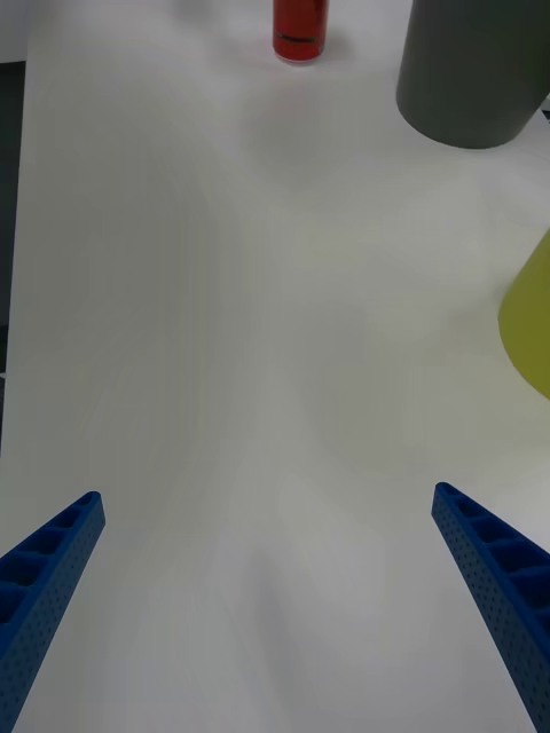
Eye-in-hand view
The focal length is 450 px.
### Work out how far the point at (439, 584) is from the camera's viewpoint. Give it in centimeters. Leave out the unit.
31.4

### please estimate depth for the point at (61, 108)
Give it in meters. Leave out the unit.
0.491

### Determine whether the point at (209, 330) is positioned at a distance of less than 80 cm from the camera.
yes

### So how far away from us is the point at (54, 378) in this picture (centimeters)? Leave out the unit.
35.0

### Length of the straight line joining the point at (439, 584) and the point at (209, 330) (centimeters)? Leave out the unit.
26.0

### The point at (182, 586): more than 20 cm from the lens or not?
yes

